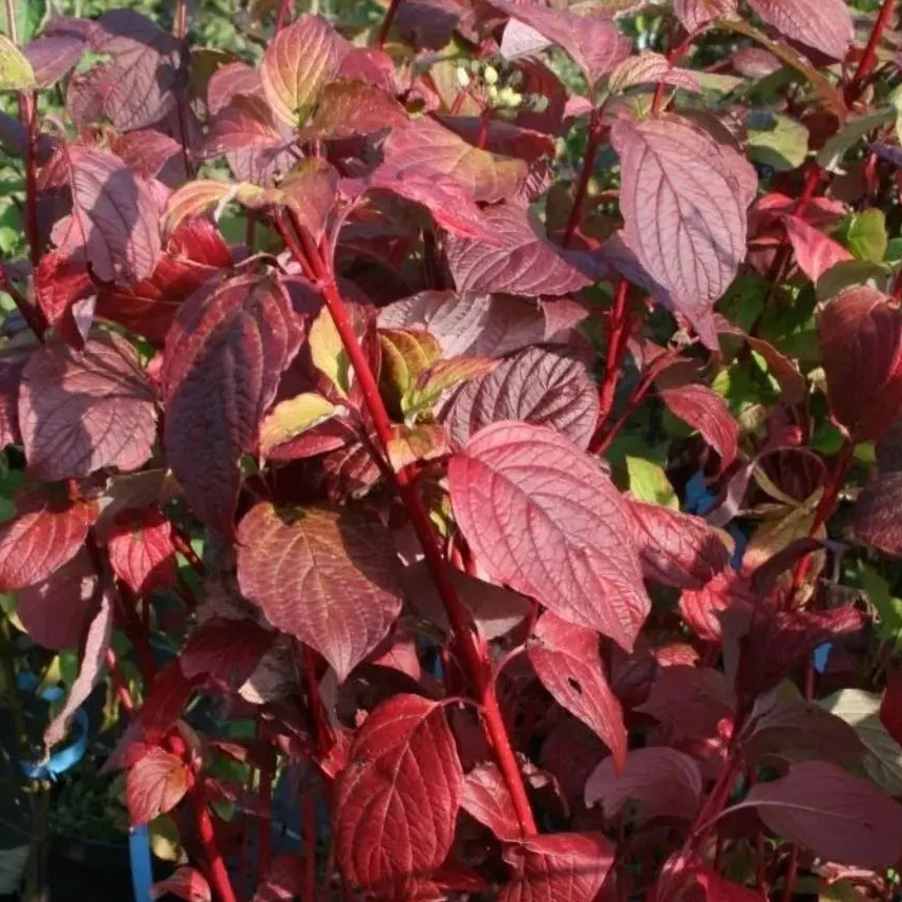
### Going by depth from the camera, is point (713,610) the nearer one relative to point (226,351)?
no

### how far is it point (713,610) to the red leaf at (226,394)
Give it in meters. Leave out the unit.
0.41

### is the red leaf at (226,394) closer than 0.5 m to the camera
no

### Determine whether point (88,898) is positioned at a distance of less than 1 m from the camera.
no

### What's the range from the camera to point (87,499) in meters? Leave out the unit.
1.32

